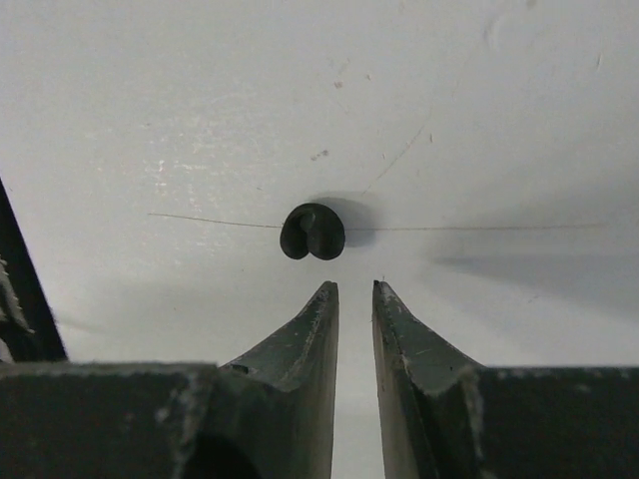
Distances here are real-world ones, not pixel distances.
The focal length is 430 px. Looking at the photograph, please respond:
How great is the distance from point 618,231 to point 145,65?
18.6cm

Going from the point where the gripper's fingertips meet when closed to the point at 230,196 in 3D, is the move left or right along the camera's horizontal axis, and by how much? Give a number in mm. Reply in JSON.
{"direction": "left", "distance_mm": 50}

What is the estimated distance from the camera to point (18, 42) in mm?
199

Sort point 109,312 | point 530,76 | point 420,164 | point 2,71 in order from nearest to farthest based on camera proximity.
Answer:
1. point 530,76
2. point 420,164
3. point 2,71
4. point 109,312

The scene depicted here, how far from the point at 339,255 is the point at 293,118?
0.187ft

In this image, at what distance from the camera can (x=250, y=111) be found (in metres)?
0.17

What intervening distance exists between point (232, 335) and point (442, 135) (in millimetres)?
141

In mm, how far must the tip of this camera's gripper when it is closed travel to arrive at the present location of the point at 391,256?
27

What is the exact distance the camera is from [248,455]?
0.04 metres

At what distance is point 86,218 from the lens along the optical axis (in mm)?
226

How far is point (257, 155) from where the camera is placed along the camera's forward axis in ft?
0.57

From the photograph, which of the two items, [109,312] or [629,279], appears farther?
[109,312]

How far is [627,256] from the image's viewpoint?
13.4 cm

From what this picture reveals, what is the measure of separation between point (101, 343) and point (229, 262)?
0.12 m

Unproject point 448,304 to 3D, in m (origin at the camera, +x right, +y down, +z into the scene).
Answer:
(0.051, 0.026, 0.166)

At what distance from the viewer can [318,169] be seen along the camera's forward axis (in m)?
0.17

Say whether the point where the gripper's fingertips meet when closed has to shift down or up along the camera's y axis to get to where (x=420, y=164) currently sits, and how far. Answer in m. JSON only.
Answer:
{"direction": "up", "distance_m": 0.044}

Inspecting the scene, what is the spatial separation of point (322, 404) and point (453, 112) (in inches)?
4.04

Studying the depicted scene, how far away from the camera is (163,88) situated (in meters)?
0.18

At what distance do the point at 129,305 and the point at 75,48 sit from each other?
4.99 inches

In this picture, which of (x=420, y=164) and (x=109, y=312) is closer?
(x=420, y=164)

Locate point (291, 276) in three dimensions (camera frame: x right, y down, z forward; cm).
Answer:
(-1.2, 1.6, 19.0)

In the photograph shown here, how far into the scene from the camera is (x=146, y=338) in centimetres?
24.5

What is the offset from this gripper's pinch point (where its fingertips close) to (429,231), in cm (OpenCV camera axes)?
(2.9, -2.1, 0.9)

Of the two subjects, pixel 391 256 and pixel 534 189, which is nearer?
pixel 534 189

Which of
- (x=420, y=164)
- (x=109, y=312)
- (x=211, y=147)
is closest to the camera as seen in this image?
(x=420, y=164)

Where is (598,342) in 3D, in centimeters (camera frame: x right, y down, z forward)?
(10.2, 3.8, 14.8)
